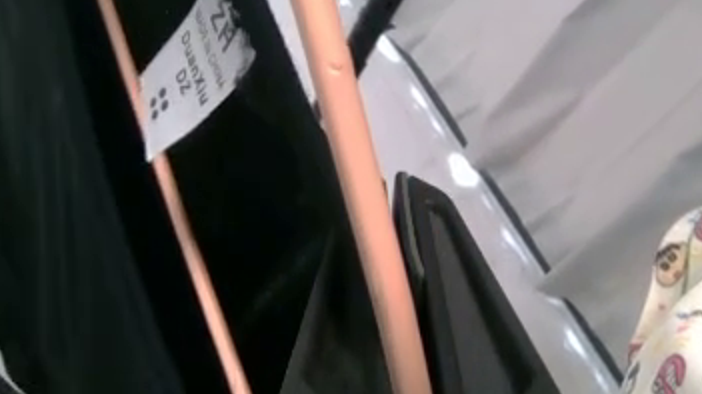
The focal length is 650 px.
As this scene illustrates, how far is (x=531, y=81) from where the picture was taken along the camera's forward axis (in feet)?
5.195

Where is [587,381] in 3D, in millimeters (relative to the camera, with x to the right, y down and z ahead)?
(544, 424, 1488)

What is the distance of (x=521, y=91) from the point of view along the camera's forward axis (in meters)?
1.603

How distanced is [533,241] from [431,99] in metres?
0.496

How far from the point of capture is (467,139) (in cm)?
176.9

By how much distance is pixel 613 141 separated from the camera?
4.866ft

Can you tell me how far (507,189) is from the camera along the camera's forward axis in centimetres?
171.8

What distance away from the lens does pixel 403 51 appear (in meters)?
1.927

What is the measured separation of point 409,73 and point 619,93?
24.83 inches

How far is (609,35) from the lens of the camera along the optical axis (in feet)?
4.728

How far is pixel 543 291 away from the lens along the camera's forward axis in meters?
1.593

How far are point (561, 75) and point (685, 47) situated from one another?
0.932 ft

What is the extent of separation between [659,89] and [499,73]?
40.2 centimetres

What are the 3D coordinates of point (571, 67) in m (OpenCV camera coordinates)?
(0.513, -0.302, 1.525)

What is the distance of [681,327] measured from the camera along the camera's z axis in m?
0.601

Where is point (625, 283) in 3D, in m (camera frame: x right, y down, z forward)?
(0.628, 0.197, 1.487)
